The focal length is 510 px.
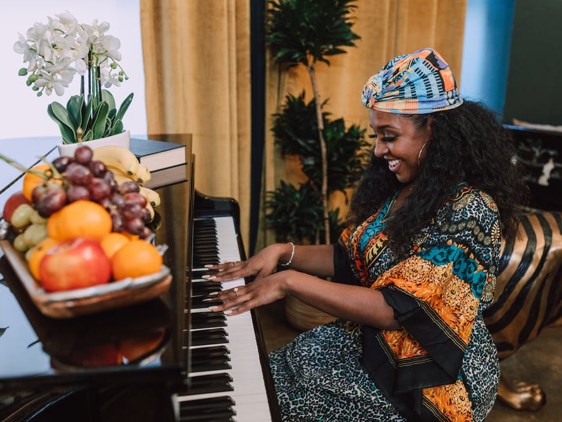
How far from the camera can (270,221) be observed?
11.1ft

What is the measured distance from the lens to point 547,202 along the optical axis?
10.6 ft

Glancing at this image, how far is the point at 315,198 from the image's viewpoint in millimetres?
3451

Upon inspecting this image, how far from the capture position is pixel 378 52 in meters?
3.70

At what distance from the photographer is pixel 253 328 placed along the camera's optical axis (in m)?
1.36

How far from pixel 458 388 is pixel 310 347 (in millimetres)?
455

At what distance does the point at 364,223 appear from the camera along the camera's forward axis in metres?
1.72

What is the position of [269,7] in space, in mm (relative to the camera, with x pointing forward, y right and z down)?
(3224, -73, -1292)

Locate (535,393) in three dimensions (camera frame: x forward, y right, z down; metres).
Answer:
(2.54, 1.27, 0.91)

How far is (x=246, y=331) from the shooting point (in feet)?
4.43

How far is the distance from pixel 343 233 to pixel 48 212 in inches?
47.4

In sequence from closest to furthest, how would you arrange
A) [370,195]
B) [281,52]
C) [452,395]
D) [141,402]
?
1. [141,402]
2. [452,395]
3. [370,195]
4. [281,52]

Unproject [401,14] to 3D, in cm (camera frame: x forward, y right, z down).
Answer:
(380, 90, -147)

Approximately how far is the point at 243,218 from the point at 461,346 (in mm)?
2202

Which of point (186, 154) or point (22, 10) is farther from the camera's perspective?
point (22, 10)

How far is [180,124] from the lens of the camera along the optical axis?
2982 millimetres

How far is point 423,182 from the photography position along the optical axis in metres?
1.49

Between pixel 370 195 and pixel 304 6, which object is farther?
pixel 304 6

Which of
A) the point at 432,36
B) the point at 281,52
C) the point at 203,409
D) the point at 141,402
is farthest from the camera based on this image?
the point at 432,36

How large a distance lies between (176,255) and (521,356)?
270 cm

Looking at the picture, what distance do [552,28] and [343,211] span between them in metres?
2.37

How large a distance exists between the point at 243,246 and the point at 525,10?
3708 millimetres

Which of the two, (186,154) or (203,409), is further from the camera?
(186,154)
